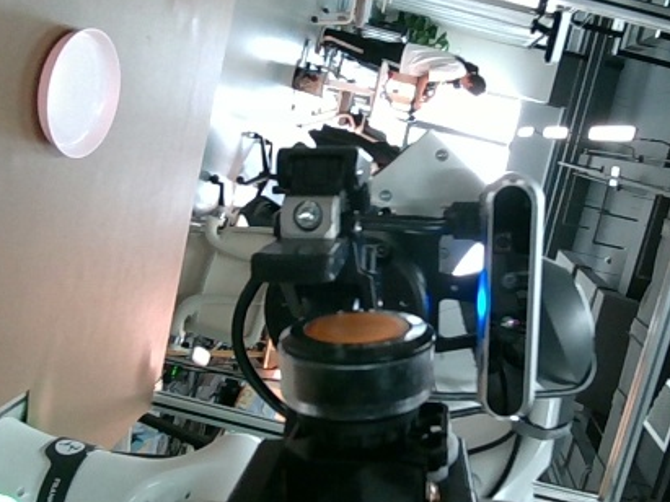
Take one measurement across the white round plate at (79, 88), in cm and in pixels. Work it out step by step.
Real span ≈ 17.9 cm
Opposite edges: (79, 30), (79, 157)
Apparent span = 157 - 30 = 127 px
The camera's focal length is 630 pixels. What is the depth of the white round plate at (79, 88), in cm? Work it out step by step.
Depth = focal length * real span / apparent span = 630 * 17.9 / 127 = 88.8 cm
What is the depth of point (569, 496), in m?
1.599
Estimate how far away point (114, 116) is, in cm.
101.8
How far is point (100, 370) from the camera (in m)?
1.187
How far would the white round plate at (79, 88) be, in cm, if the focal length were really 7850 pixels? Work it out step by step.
Depth = focal length * real span / apparent span = 7850 * 17.9 / 127 = 1106.4 cm
